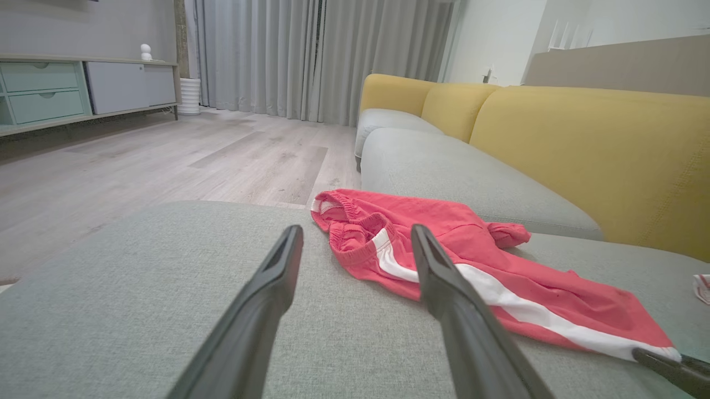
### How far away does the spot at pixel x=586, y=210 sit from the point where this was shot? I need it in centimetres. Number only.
76.7

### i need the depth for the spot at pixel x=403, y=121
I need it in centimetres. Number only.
191.8

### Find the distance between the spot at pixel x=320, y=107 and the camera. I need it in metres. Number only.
3.485

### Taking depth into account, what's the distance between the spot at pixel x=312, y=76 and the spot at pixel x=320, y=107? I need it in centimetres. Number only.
37.9

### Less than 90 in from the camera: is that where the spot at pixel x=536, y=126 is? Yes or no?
Yes

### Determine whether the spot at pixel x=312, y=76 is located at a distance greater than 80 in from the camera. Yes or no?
Yes

